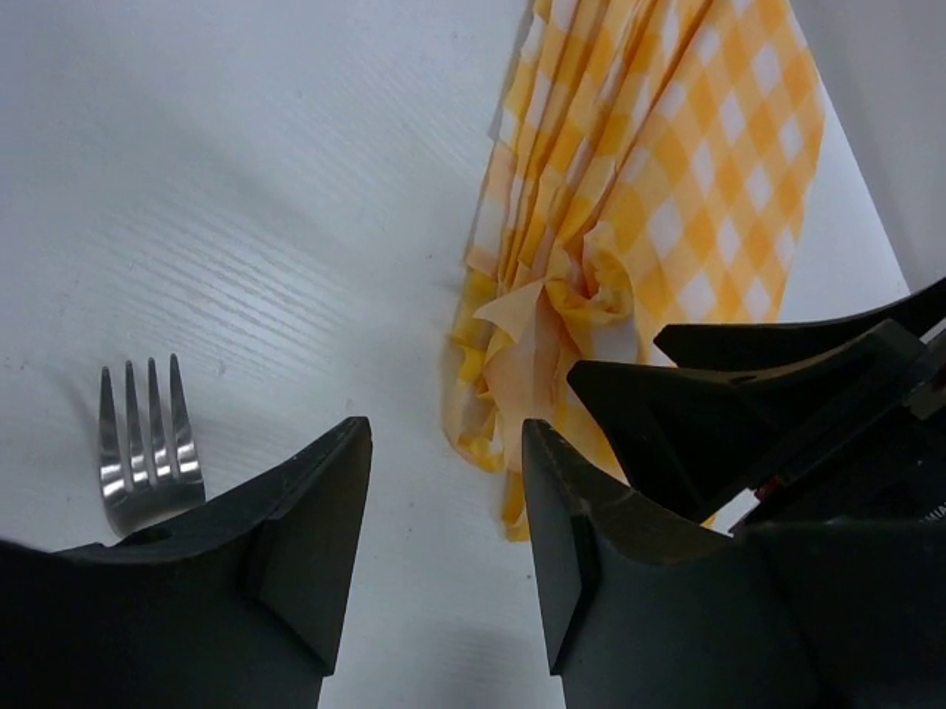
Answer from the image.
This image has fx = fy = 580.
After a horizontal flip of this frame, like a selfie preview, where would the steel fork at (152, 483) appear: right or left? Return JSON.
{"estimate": "right"}

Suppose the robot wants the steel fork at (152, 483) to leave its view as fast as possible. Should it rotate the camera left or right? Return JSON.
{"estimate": "right"}

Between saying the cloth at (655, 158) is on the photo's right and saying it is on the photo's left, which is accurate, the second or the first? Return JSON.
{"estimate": "the first"}

